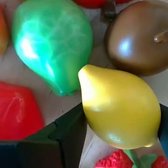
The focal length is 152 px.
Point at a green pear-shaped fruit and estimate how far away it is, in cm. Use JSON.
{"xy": [54, 42], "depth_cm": 8.1}
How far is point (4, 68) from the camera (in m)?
0.099
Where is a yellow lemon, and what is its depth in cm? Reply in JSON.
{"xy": [119, 109], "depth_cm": 7.6}
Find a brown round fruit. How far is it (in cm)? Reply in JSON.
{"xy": [147, 37], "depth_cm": 8.2}
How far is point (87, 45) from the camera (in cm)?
9.3
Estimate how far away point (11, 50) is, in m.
0.097
